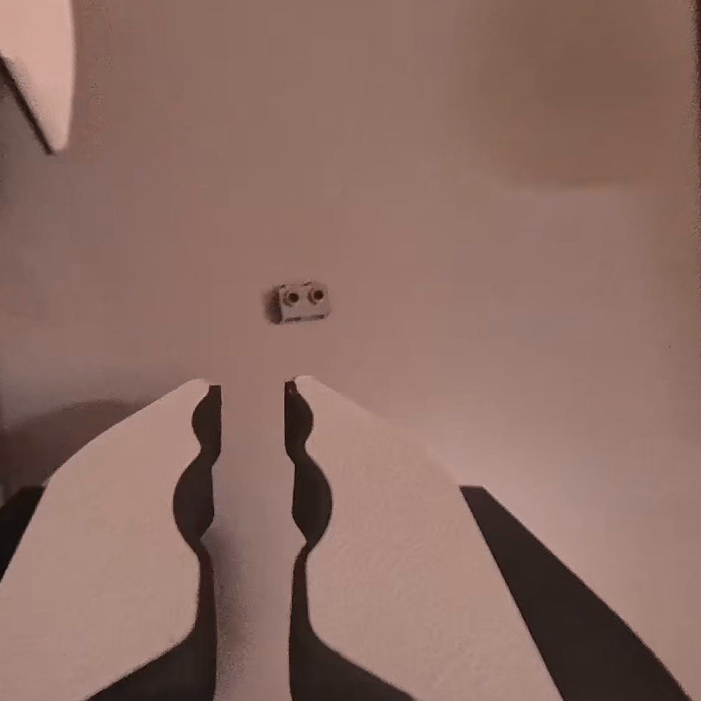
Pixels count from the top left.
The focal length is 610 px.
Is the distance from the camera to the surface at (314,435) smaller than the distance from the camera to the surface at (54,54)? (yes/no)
Yes
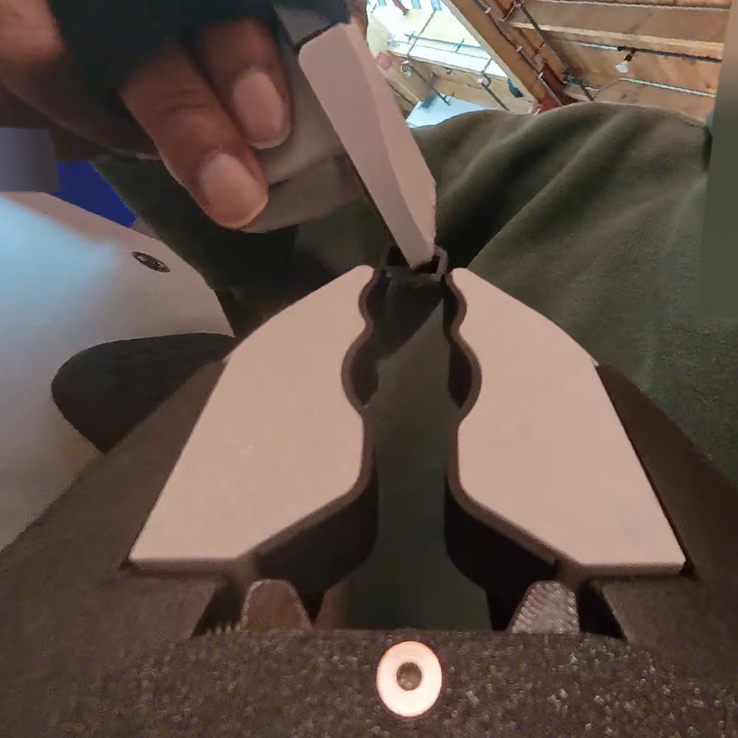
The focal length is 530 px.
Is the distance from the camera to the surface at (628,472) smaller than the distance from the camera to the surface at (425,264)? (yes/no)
Yes
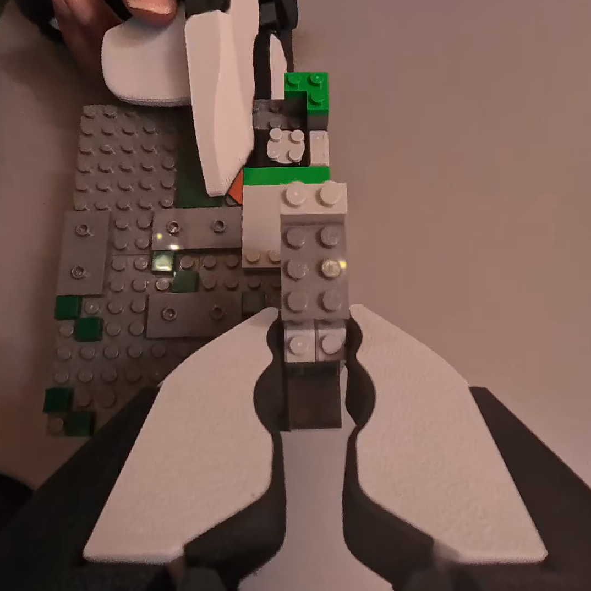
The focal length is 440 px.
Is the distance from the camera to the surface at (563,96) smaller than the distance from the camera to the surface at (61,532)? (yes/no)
No
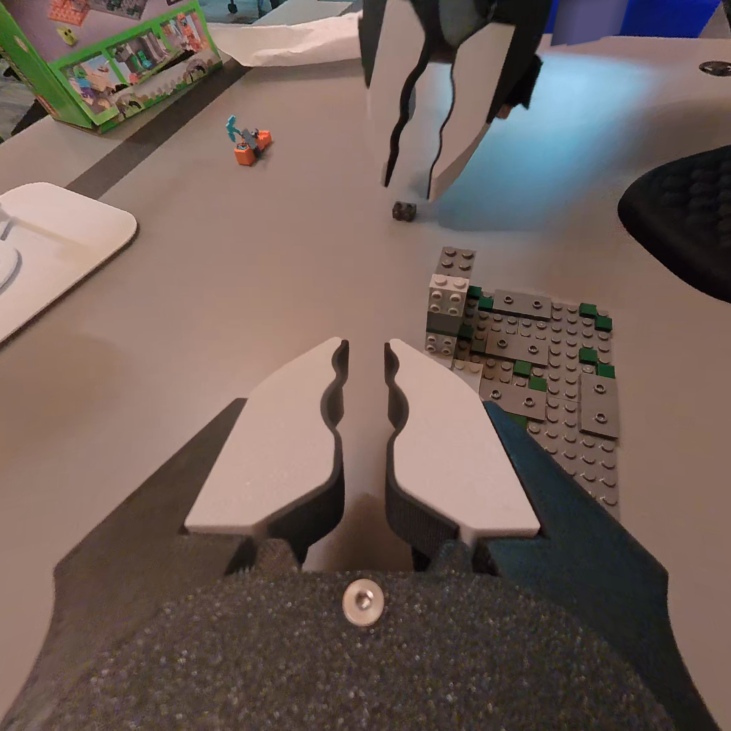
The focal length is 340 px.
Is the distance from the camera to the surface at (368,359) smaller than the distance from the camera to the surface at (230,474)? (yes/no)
No
